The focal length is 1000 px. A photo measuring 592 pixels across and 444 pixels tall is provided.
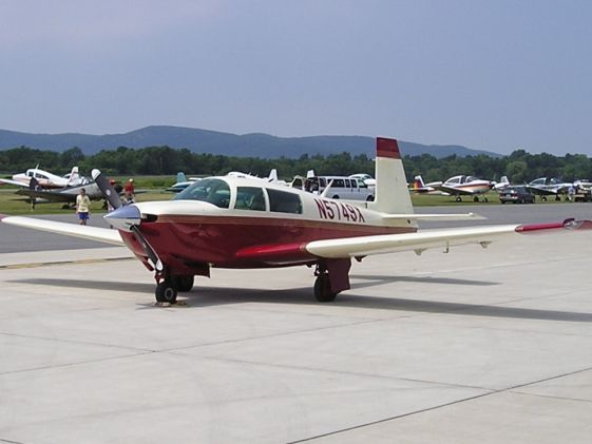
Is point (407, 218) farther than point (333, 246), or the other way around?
point (407, 218)

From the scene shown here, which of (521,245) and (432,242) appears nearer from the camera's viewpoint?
(432,242)

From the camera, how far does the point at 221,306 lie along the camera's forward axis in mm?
14545

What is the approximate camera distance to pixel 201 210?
14.7m

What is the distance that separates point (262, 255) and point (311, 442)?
26.7 ft

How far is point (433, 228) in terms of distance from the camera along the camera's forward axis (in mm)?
35889

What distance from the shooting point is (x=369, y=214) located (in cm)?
1748

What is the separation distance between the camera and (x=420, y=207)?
59.9m

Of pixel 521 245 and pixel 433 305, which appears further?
pixel 521 245

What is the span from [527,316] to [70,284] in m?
8.21

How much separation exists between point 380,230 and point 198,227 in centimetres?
419

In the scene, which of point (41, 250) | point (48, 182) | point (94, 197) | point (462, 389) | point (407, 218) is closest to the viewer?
point (462, 389)

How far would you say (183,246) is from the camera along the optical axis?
47.7 ft

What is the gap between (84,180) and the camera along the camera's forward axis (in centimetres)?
5730

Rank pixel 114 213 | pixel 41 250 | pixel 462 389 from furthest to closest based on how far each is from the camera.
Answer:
pixel 41 250 > pixel 114 213 > pixel 462 389

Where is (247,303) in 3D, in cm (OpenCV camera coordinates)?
(-73, 122, 1497)

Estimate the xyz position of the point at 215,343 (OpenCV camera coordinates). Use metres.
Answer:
(-0.90, 1.36, 11.16)

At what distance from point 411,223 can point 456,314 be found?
4870mm

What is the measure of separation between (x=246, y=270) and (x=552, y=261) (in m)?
7.08

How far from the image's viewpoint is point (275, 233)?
50.5ft

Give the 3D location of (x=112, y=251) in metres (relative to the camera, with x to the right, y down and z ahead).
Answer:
(-4.74, 0.76, 25.77)

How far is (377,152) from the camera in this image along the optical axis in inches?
691

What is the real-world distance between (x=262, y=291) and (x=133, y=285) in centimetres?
247
